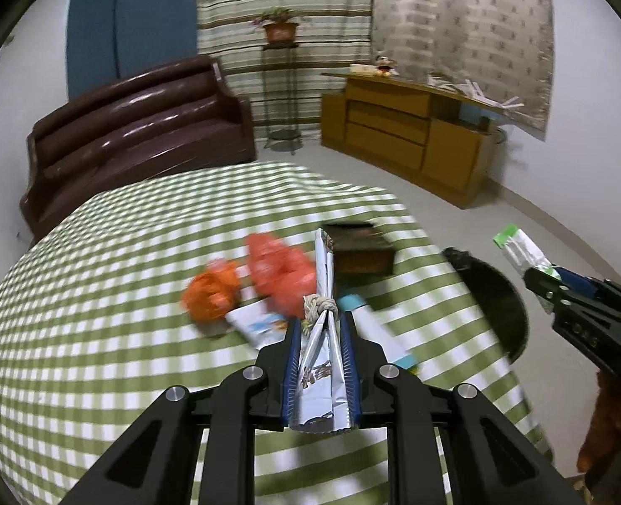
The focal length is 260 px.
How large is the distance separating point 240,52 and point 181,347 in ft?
7.612

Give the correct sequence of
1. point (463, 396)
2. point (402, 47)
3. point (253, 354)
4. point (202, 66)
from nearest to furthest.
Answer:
point (463, 396), point (253, 354), point (402, 47), point (202, 66)

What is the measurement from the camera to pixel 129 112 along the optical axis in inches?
53.71

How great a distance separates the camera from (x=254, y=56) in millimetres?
1643

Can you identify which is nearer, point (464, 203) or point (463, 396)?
point (463, 396)

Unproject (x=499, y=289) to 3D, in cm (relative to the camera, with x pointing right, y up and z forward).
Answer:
(31.6, -6.0, 34.3)

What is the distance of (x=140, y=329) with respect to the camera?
18.1cm

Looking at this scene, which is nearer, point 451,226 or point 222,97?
point 451,226

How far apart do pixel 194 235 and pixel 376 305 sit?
8.15 inches

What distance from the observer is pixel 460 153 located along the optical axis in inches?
44.68

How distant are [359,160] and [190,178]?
1560mm

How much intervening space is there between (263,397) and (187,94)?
2.254 metres

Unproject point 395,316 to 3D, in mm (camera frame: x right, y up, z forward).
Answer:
(66, -49, 187)

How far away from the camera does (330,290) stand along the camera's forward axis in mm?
123

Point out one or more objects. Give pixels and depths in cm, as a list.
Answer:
- silvery foil wrapper (320,364): 9.2 cm
- dark brown box (360,251): 17.2 cm
- white-and-blue packet (258,324): 17.1 cm
- checked tablecloth (107,297): 20.7 cm

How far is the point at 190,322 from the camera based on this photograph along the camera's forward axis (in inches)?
7.44

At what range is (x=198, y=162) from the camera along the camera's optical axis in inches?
61.31

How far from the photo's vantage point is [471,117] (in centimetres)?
128.9
